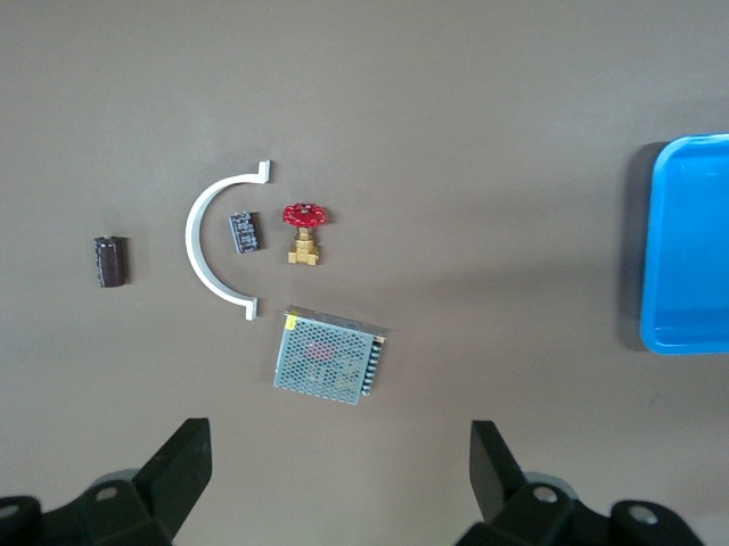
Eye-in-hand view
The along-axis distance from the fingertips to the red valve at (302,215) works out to 0.36 m.
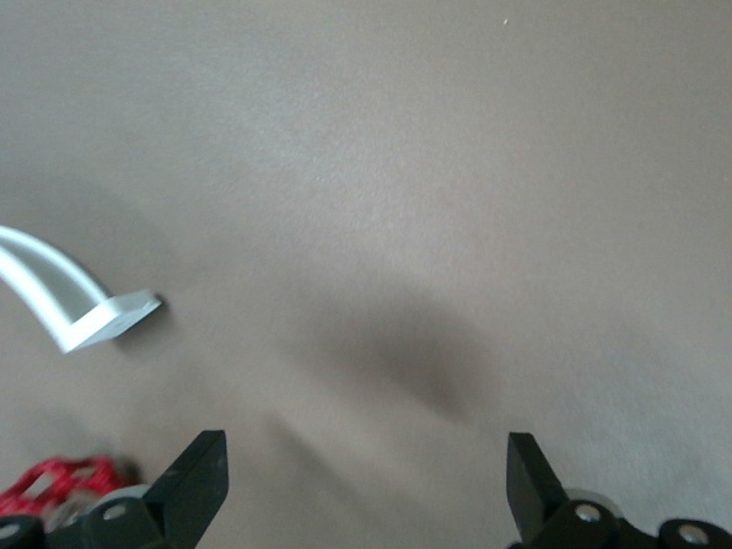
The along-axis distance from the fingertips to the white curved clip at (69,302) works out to 0.01 m.
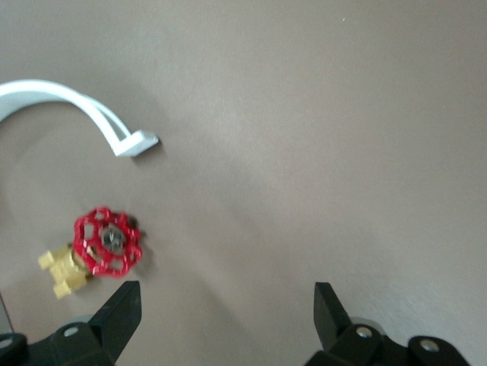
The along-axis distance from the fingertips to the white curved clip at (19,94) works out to 0.07 m.
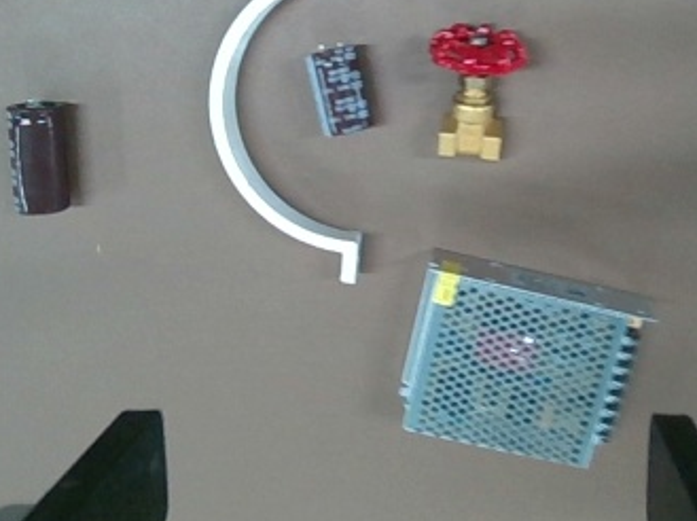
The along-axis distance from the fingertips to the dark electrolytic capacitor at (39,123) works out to 0.30 m.
